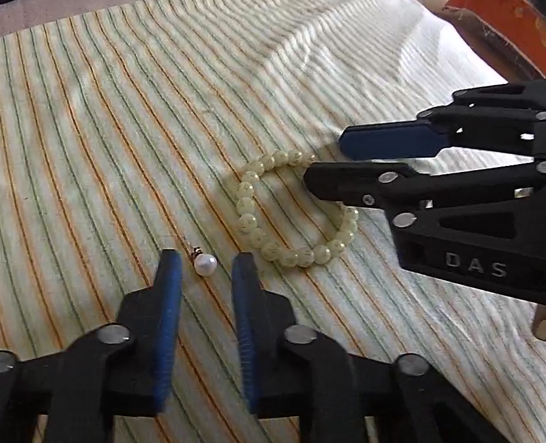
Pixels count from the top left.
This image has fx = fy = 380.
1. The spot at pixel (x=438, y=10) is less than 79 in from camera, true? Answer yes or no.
Yes.
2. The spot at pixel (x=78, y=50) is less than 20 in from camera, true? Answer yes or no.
Yes.
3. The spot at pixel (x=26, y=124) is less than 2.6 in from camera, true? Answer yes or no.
No.
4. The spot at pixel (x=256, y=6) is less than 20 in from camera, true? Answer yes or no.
Yes.
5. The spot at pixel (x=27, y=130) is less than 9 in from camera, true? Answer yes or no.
Yes.
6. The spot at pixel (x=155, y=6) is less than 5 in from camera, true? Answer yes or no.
No.
